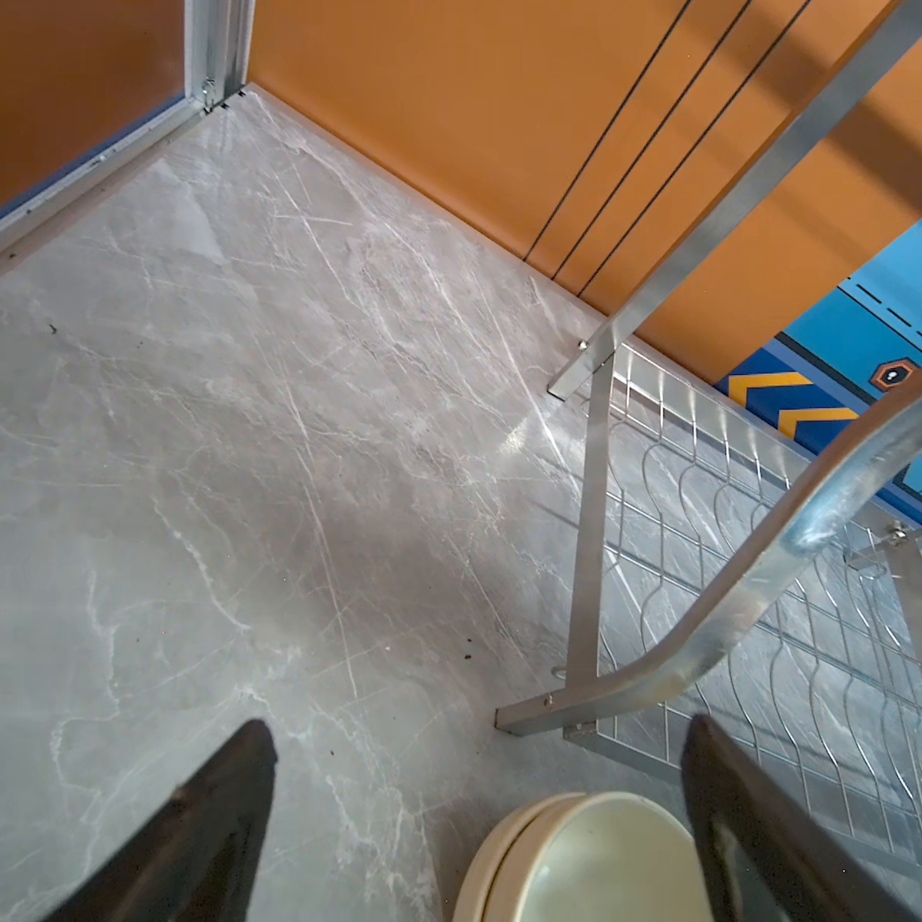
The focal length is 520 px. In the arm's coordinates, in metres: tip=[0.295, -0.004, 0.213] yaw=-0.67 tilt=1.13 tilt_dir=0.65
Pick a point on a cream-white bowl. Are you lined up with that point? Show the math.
Cream-white bowl: pixel (603, 859)
Spot straight below the gripper: (285, 796)
Offset right in the picture ≈ 0.133 m
Offset up in the picture ≈ -0.023 m
Picture right, in the arm's axes = (cos(yaw), sin(yaw)) = (cos(-0.67), sin(-0.67)) = (0.784, -0.621)
Picture up, in the arm's axes = (-sin(yaw), cos(yaw)) = (0.621, 0.784)
Move = offset right · picture right + offset up · picture up = 0.133 · (0.784, -0.621) + (-0.023) · (0.621, 0.784) = (0.090, -0.101) m
Target = tip + move = (0.295, -0.004) + (0.090, -0.101) = (0.385, -0.105) m
Distance to move = √(0.090² + (-0.101)²) = 0.135 m
Lined up (within 0.02 m)? 0.135 ≥ 0.02, so no
